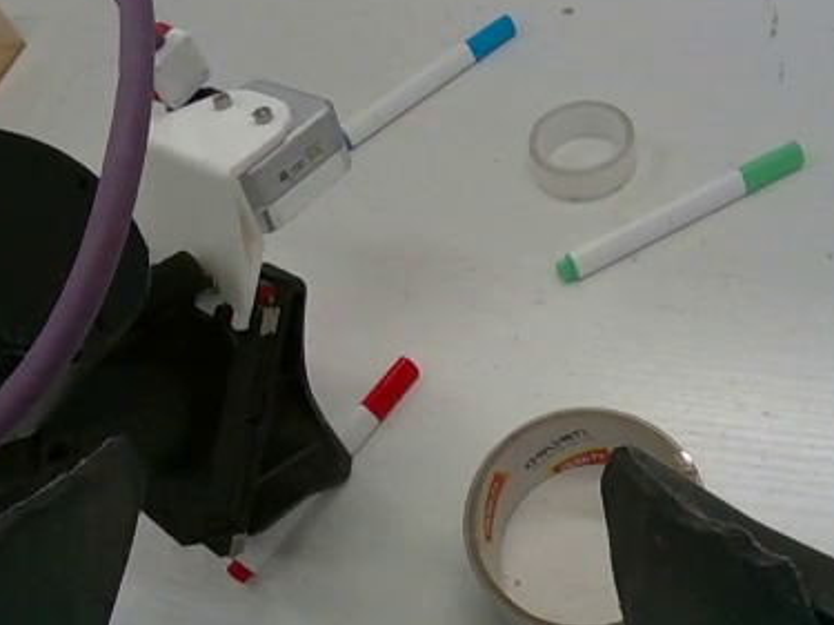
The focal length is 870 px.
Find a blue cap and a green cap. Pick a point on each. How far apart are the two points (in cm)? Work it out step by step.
Blue cap: at (494, 36), depth: about 49.4 cm
Green cap: at (775, 165), depth: about 39.7 cm
Gap across the image: about 15.2 cm
Depth gap = 49.4 - 39.7 = 9.7 cm
Straight-line distance = sqrt(gap across the image^2 + depth gap^2) = sqrt(15.2^2 + 9.7^2) = 18.0 cm
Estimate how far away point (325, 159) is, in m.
0.257
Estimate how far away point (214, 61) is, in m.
0.569
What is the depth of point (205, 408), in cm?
27.9
